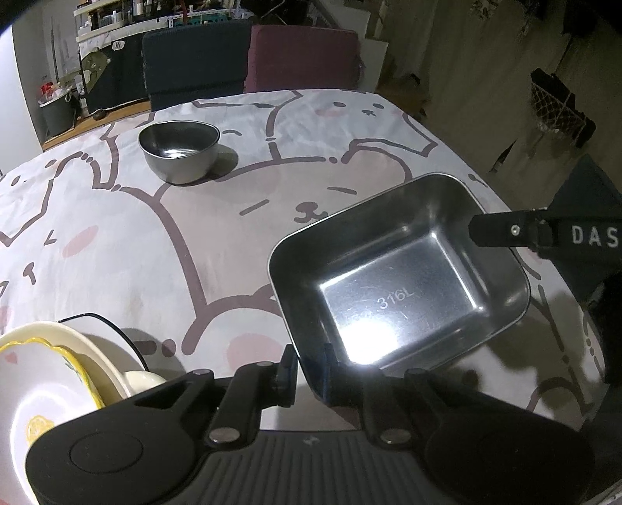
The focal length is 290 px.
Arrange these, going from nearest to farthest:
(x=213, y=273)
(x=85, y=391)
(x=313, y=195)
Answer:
(x=85, y=391), (x=213, y=273), (x=313, y=195)

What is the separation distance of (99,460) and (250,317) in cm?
17.9

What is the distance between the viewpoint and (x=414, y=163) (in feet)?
1.229

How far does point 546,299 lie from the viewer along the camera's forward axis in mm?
273

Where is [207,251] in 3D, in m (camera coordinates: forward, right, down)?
(0.248, -0.092, -0.029)

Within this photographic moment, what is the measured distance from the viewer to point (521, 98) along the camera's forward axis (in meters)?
1.430

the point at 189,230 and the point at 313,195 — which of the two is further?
the point at 313,195

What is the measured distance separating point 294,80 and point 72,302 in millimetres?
1829

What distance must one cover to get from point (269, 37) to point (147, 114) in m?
1.337

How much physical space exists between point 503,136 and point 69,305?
2.662 metres

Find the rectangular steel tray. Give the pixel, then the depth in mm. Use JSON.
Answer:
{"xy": [400, 280], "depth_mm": 189}

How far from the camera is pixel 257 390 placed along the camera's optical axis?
0.083 meters

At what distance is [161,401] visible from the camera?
74 mm

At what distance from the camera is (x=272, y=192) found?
0.300 meters

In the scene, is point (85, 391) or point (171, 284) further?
point (171, 284)

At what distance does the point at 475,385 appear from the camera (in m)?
0.208

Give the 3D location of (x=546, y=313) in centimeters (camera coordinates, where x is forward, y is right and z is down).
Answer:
(26.2, 28.5, 3.6)

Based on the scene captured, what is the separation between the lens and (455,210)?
0.167m
